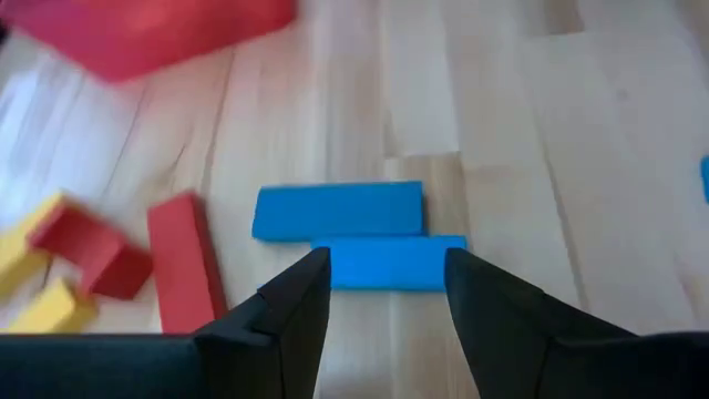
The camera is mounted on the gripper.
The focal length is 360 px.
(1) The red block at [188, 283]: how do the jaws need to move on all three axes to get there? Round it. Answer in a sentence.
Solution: For the tool tip to get to the red block at [188, 283], move it 0.10 meters left, 0.05 meters down and 0.06 meters forward.
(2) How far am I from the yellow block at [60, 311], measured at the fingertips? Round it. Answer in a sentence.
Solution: The yellow block at [60, 311] is located 0.19 meters from the end effector's fingertips.
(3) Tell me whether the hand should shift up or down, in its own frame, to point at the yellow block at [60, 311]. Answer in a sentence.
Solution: For pointing at the yellow block at [60, 311], the required vertical shift in the tool frame is down.
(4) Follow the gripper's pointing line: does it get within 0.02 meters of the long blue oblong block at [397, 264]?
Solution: no
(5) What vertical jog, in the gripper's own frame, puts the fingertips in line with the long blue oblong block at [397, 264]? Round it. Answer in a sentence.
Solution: The up/down offset of the long blue oblong block at [397, 264] from the tool axis, in the tool frame, is 0.03 meters down.
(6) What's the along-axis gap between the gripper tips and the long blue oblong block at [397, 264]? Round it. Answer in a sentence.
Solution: Moving straight along its axis, the tool tip reaches the level of the long blue oblong block at [397, 264] after 0.05 meters.
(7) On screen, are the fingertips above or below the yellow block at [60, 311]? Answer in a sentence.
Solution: In the photo, the fingertips are above the yellow block at [60, 311].
